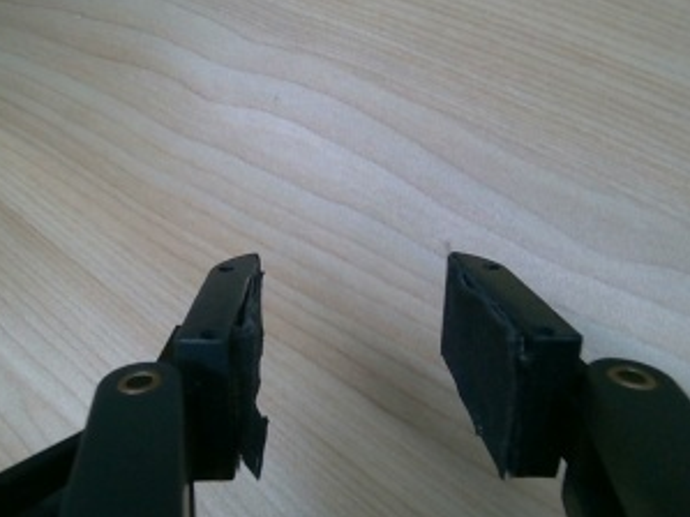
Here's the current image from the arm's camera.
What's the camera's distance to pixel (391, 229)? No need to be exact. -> about 6 inches
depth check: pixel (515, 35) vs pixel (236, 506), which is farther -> pixel (515, 35)
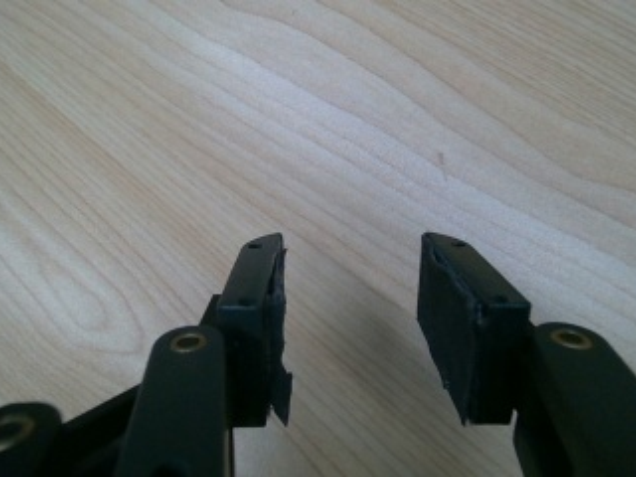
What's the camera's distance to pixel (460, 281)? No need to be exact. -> about 3 inches
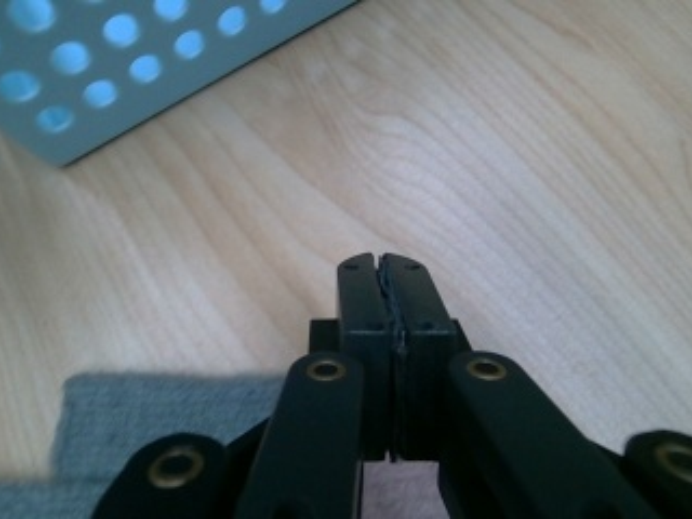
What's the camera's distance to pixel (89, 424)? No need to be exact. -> about 5 inches
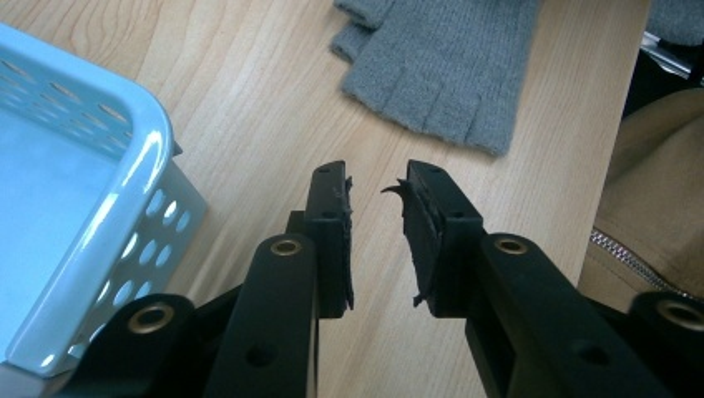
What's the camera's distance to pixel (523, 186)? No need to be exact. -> about 7 inches
